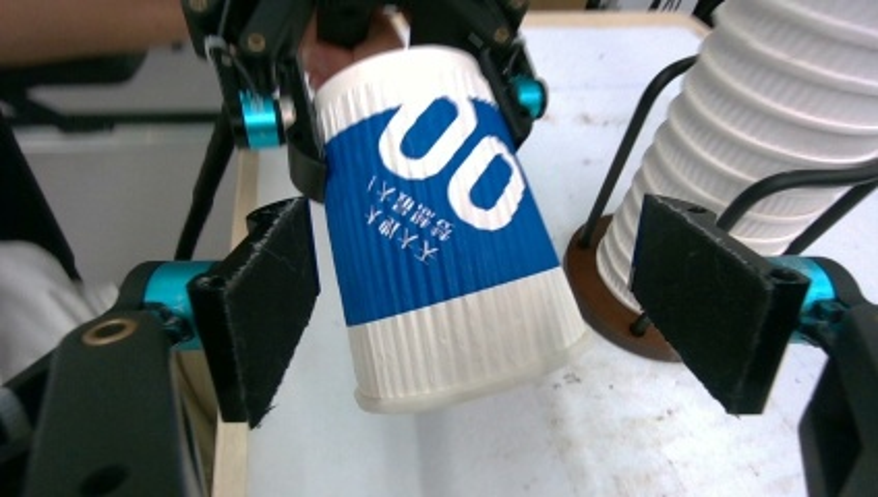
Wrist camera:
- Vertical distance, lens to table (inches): 8.6
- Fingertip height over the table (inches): 5.2
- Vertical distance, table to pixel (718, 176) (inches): 4.3
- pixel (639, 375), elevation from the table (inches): 0.0
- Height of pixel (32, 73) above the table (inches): 1.4
